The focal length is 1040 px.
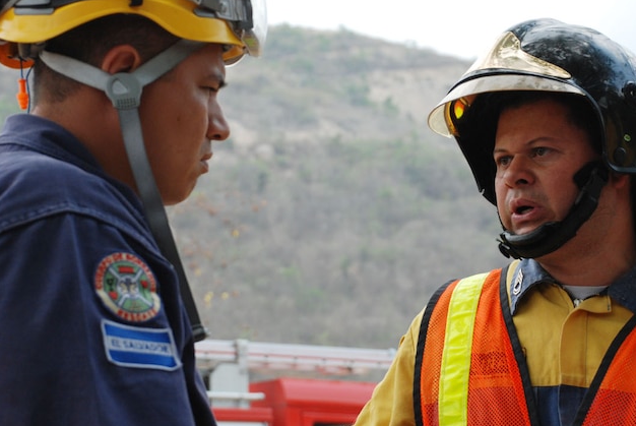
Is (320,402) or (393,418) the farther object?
(320,402)

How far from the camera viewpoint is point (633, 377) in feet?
9.69

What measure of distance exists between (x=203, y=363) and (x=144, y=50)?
4.80 meters

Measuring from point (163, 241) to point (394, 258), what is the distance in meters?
29.6

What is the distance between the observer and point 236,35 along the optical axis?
2.28 metres

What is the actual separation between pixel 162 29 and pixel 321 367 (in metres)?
5.31

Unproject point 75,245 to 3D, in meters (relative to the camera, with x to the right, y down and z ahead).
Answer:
(-0.38, 0.05, 1.64)

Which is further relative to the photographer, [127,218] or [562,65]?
[562,65]

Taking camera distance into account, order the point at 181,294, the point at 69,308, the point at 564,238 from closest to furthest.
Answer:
the point at 69,308, the point at 181,294, the point at 564,238

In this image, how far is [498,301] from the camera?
11.1 feet

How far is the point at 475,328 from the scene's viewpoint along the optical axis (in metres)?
3.33

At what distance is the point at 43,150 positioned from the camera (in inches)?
75.6

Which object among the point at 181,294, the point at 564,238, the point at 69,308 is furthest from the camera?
the point at 564,238

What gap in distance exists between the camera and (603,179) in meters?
3.29

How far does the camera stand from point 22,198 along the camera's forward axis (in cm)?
168

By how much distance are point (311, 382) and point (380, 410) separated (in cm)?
336

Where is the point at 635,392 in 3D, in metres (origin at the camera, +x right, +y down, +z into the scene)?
(0.89, 0.50, 2.92)

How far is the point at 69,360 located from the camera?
158cm

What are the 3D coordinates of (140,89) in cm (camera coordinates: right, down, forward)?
(-35, -24, 206)

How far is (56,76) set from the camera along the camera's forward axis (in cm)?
210

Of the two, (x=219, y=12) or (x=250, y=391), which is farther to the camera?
(x=250, y=391)

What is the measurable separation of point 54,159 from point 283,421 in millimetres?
4868

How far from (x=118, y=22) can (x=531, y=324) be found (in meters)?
1.76
